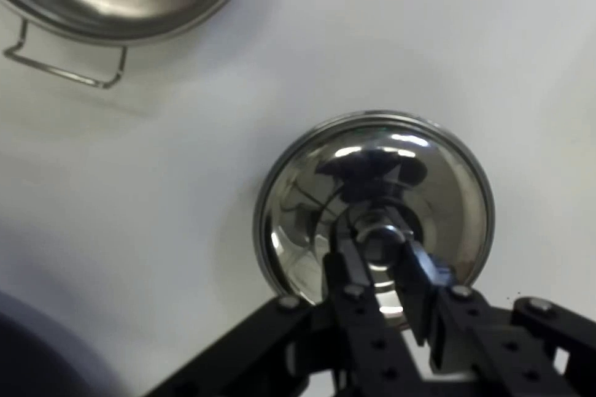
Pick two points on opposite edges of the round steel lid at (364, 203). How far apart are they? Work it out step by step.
Actual size ≈ 9.8 cm
Opposite edges: (254, 217), (489, 189)
Size in the image = √((489 − 254)² + (217 − 189)²) = 237 px
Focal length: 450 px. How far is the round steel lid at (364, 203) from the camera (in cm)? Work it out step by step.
Depth = focal length × actual size ÷ size in the image = 450 × 9.8 ÷ 237 = 18.6 cm
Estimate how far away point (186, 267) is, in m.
0.21
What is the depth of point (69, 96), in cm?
18.0
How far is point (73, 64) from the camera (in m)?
0.17
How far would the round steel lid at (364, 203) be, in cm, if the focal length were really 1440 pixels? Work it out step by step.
Depth = focal length × actual size ÷ size in the image = 1440 × 9.8 ÷ 237 = 59.5 cm
